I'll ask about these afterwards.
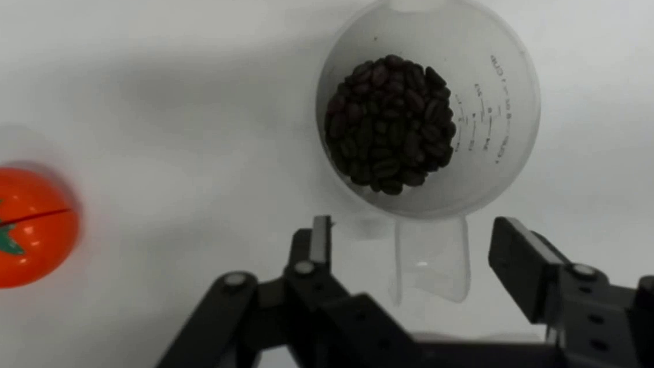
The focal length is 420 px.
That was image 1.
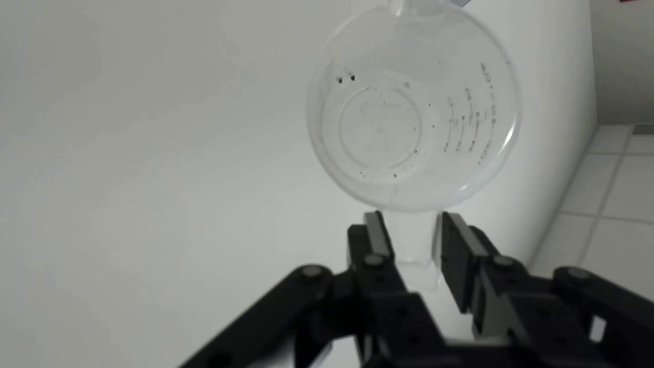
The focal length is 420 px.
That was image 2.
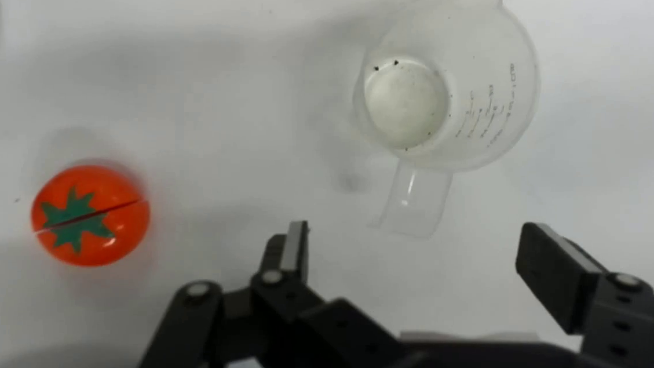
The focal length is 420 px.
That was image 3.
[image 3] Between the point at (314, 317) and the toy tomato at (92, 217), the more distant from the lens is the toy tomato at (92, 217).
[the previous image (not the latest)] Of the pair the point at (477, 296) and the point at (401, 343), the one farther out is the point at (477, 296).
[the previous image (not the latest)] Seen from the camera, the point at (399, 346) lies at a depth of nine centimetres.
